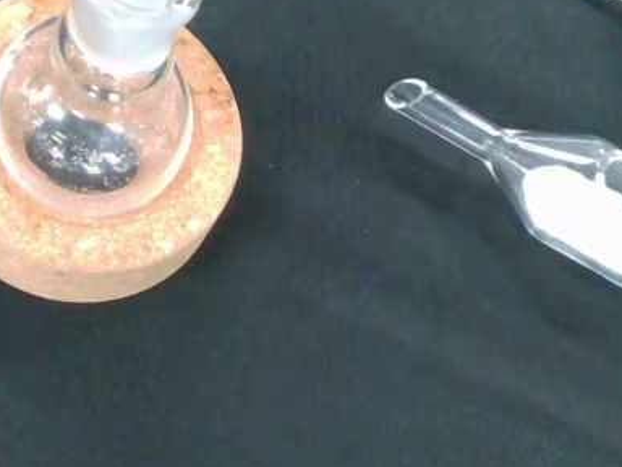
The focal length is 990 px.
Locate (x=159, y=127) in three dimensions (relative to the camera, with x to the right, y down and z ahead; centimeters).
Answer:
(-3.7, -2.6, 24.5)

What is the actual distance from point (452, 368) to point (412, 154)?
0.225 feet

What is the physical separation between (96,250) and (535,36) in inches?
7.06

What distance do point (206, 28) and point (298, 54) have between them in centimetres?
3.0

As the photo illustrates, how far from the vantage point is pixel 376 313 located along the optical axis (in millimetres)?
291

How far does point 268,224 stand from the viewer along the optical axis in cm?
28.9

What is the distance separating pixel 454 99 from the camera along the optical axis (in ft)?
1.028

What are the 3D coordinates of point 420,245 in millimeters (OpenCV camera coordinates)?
(33, 4, 303)

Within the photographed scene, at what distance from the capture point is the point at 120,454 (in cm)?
25.3

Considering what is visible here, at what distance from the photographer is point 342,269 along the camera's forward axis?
29.2cm

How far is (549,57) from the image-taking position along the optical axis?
0.344m

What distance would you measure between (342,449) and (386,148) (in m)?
0.096

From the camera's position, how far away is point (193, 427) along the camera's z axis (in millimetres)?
262

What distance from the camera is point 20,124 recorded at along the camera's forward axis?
0.783 feet

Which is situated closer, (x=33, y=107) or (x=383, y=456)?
(x=33, y=107)

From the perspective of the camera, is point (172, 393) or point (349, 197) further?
point (349, 197)

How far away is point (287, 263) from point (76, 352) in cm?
6.6

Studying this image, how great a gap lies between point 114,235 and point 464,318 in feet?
0.371

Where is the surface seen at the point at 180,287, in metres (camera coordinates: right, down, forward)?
(-0.036, 0.015, 0.274)

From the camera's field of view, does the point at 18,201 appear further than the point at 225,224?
No

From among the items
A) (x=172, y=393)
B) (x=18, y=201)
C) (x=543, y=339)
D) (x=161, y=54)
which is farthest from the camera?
(x=543, y=339)

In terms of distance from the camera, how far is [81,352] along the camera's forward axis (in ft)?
0.849

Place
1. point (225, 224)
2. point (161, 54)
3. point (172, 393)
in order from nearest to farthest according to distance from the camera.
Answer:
point (161, 54) < point (172, 393) < point (225, 224)
